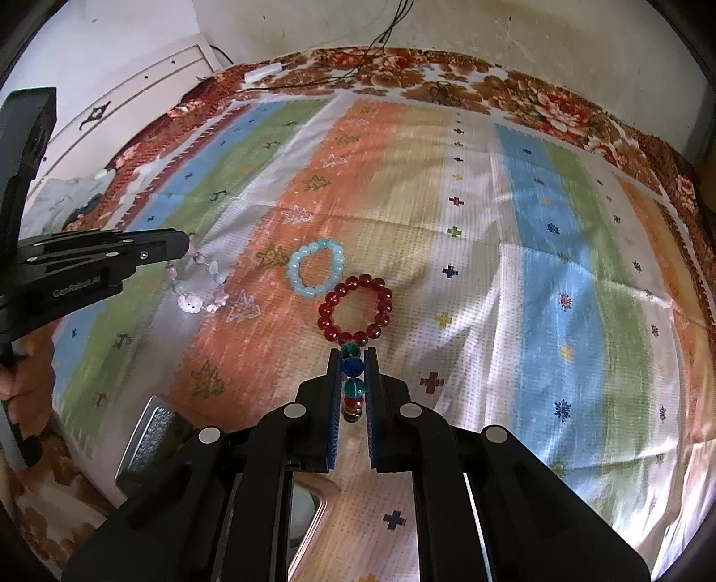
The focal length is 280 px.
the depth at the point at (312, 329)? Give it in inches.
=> Roughly 9.6 inches.
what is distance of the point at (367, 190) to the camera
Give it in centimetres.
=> 34.3 centimetres, roughly.
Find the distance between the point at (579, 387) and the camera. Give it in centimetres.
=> 19.0 centimetres or so.
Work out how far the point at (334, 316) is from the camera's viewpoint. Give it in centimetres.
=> It's about 25.1 centimetres away.
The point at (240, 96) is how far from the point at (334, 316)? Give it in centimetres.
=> 81.8 centimetres
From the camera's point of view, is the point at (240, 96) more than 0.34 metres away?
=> yes
